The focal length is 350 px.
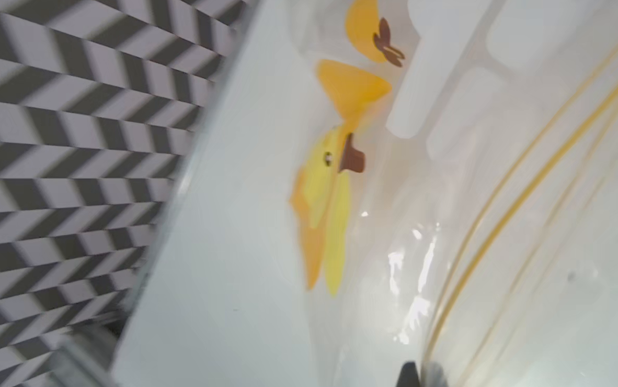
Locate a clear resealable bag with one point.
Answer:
(553, 179)

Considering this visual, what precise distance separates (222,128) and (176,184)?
71mm

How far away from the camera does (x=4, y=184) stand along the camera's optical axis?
293 mm

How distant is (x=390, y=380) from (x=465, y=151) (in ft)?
0.52

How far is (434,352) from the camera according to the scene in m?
0.23

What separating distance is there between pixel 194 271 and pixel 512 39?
31.1cm

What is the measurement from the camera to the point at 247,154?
316 mm

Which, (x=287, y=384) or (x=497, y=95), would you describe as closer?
(x=497, y=95)

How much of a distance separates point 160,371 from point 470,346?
0.28m

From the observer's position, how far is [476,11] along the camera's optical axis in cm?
20.5

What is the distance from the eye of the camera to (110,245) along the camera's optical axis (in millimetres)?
380

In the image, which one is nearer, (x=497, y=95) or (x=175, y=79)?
(x=497, y=95)

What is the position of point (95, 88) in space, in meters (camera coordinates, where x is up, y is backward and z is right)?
(0.071, -0.289, -0.144)

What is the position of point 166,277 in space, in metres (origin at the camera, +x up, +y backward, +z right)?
(-0.070, -0.363, -0.121)

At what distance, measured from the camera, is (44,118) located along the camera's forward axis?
0.28 metres

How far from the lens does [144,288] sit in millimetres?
385

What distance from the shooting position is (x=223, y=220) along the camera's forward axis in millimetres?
331

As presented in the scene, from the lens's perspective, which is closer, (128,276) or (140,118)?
(140,118)
